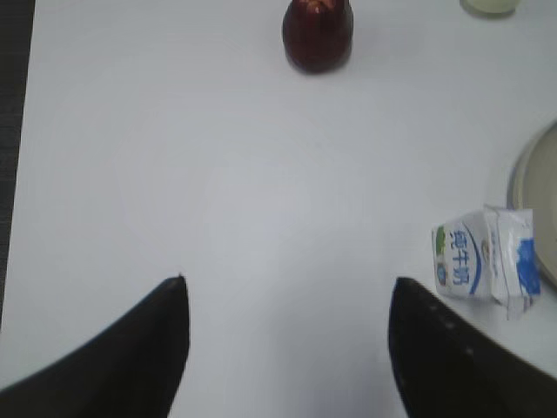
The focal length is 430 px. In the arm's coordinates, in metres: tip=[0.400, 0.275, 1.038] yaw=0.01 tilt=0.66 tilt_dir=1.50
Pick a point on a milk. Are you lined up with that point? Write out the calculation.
Milk: at (485, 262)
Going straight down, the gripper lands at: (265, 323)
Gap right in the picture ≈ 0.132 m
Gap up in the picture ≈ 0.038 m
Picture right, in the arm's axes = (cos(yaw), sin(yaw)) = (cos(0.01), sin(0.01)) = (1.000, 0.010)
Picture up, in the arm's axes = (-sin(yaw), cos(yaw)) = (-0.010, 1.000)
Move = gap right × picture right + gap up × picture up = 0.132 × (1.000, 0.010) + 0.038 × (-0.010, 1.000) = (0.132, 0.039) m
Goal = tip + move = (0.400, 0.275) + (0.132, 0.039) = (0.532, 0.314) m
Distance to move = √(0.132² + 0.039²) = 0.138 m
Lined up (within 0.02 m)? 0.138 ≥ 0.02, so no
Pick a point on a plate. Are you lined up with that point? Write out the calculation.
Plate: at (528, 170)
Going straight down, the gripper lands at: (265, 323)
Gap right in the picture ≈ 0.223 m
Gap up in the picture ≈ 0.130 m
Picture right, in the arm's axes = (cos(yaw), sin(yaw)) = (cos(0.01), sin(0.01)) = (1.000, 0.010)
Picture up, in the arm's axes = (-sin(yaw), cos(yaw)) = (-0.010, 1.000)
Move = gap right × picture right + gap up × picture up = 0.223 × (1.000, 0.010) + 0.130 × (-0.010, 1.000) = (0.222, 0.132) m
Goal = tip + move = (0.400, 0.275) + (0.222, 0.132) = (0.622, 0.407) m
Distance to move = √(0.222² + 0.132²) = 0.258 m
Lined up (within 0.02 m)? 0.258 ≥ 0.02, so no
